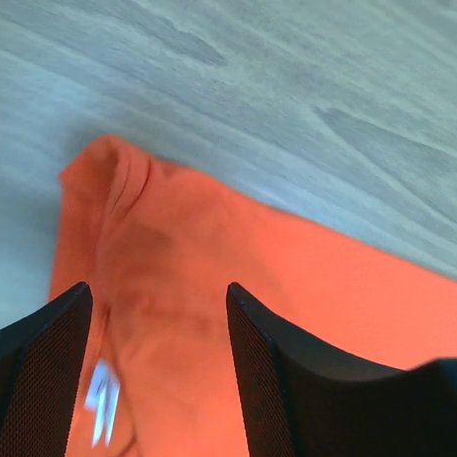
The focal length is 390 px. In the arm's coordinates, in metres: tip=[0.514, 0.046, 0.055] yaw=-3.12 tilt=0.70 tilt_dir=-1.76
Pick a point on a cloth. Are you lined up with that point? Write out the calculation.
Cloth: pixel (158, 237)
Spot straight below the gripper: (146, 267)
Offset right in the picture ≈ 0.005 m
Offset up in the picture ≈ 0.015 m
Picture right, in the arm's axes = (cos(yaw), sin(yaw)) = (cos(-3.12), sin(-3.12)) = (-1.000, -0.022)
Picture up, in the arm's axes = (-sin(yaw), cos(yaw)) = (0.022, -1.000)
Move = offset right × picture right + offset up × picture up = 0.005 × (-1.000, -0.022) + 0.015 × (0.022, -1.000) = (-0.005, -0.015) m
Goal = tip + move = (0.514, 0.046) + (-0.005, -0.015) = (0.509, 0.031) m
Length of the move = √((-0.005)² + (-0.015)²) = 0.016 m
Lined up (within 0.02 m)? 0.016 < 0.02, so yes
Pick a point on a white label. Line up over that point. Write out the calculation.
White label: pixel (103, 394)
Spot straight below the gripper: (146, 267)
Offset right in the picture ≈ -0.022 m
Offset up in the picture ≈ -0.066 m
Picture right, in the arm's axes = (cos(yaw), sin(yaw)) = (cos(-3.12), sin(-3.12)) = (-1.000, -0.022)
Picture up, in the arm's axes = (-sin(yaw), cos(yaw)) = (0.022, -1.000)
Move = offset right × picture right + offset up × picture up = -0.022 × (-1.000, -0.022) + (-0.066) × (0.022, -1.000) = (0.021, 0.066) m
Goal = tip + move = (0.514, 0.046) + (0.021, 0.066) = (0.535, 0.112) m
Length of the move = √(0.021² + 0.066²) = 0.069 m
Lined up before the move (within 0.02 m)? 0.069 ≥ 0.02, so no
